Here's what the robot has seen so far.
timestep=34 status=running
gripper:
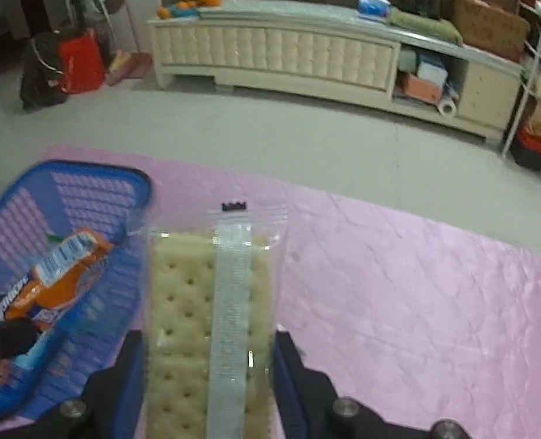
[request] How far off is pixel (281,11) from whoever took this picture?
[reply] Depth: 130.1 cm.
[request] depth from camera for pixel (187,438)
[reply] Estimated at 9.5 cm.
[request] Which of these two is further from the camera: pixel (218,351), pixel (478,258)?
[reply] Pixel (478,258).
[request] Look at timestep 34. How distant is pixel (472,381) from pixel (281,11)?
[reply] They're about 143.7 cm apart.
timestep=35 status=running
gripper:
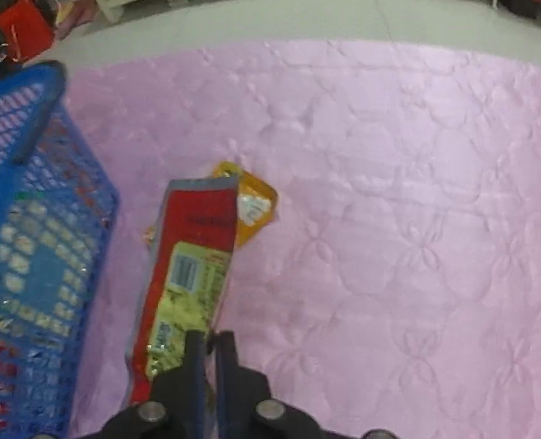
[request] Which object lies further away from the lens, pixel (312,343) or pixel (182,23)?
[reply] I'd go with pixel (182,23).
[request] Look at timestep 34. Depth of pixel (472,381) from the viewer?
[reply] Depth: 29.7 cm.
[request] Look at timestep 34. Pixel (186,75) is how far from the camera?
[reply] It's about 173.5 cm away.
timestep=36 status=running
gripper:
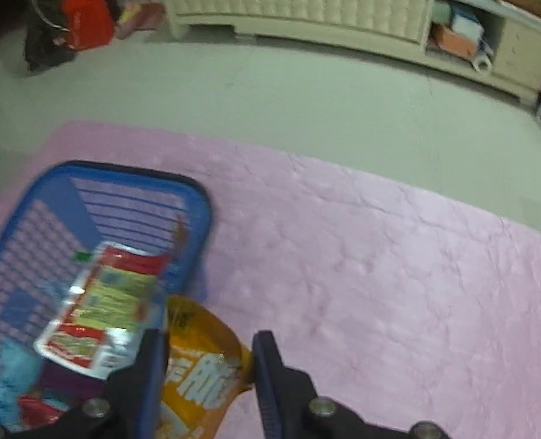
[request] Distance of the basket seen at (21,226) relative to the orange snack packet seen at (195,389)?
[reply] That's roughly 25.4 cm.
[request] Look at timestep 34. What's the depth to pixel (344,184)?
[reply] That's 116.7 cm.
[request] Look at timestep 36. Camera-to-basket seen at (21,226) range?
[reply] About 25.7 cm.
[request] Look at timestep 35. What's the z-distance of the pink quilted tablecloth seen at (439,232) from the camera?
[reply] 21.3 cm.
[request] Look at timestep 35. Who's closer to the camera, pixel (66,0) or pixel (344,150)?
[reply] Pixel (344,150) is nearer the lens.
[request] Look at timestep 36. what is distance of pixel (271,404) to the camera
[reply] It's 8.3 cm away.
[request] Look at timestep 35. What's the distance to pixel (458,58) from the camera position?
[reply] Roughly 29.3 cm.
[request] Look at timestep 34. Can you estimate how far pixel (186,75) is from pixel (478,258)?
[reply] About 170.2 cm.
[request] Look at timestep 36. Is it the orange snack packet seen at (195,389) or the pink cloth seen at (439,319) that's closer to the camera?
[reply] Closer: the orange snack packet
